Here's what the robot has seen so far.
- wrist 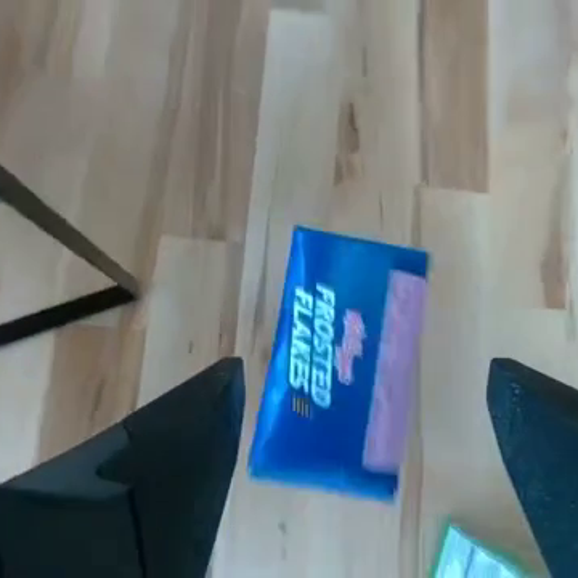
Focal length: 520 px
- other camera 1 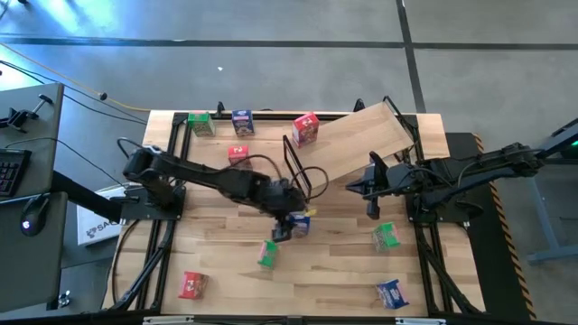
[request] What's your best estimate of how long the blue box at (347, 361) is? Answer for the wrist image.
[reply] 6.9 cm.
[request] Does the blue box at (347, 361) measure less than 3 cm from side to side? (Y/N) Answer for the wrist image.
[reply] N.
